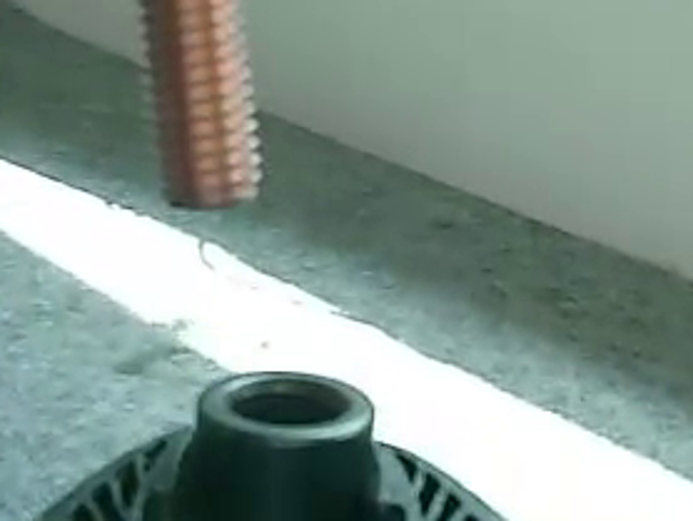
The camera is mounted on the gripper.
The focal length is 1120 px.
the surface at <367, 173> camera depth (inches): 21.9
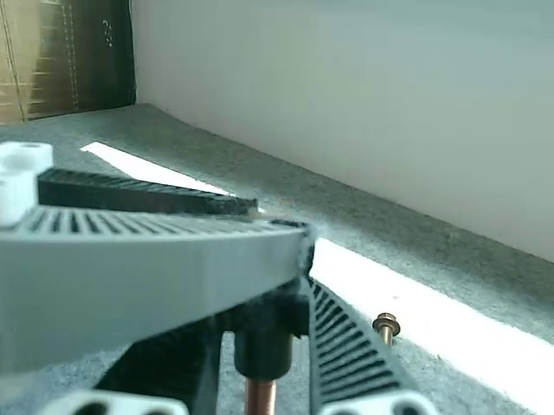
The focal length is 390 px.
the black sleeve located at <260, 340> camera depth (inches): 4.3
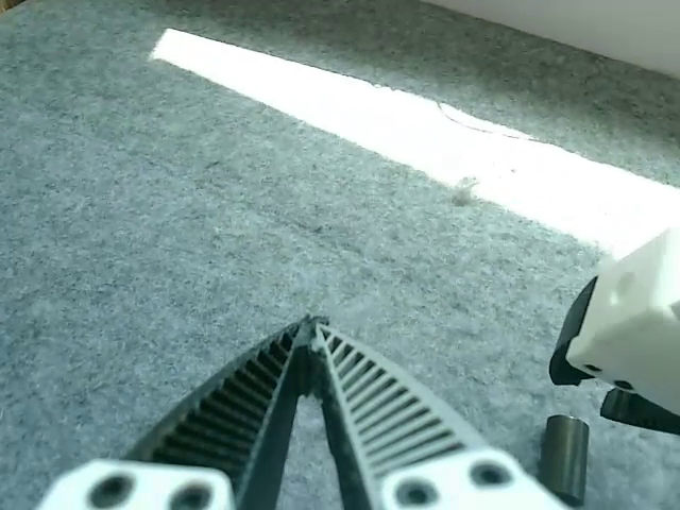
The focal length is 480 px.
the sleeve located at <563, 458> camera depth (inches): 8.1
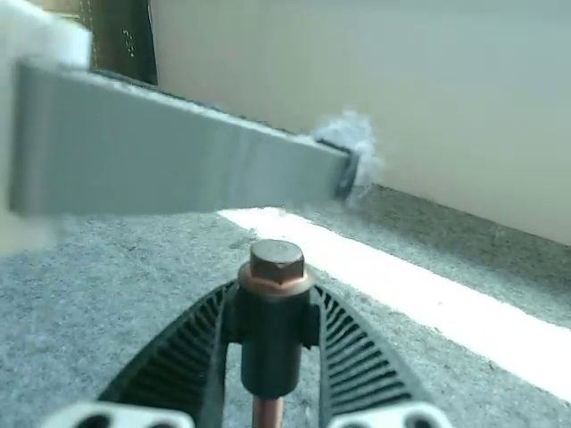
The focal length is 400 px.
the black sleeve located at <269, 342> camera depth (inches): 4.5
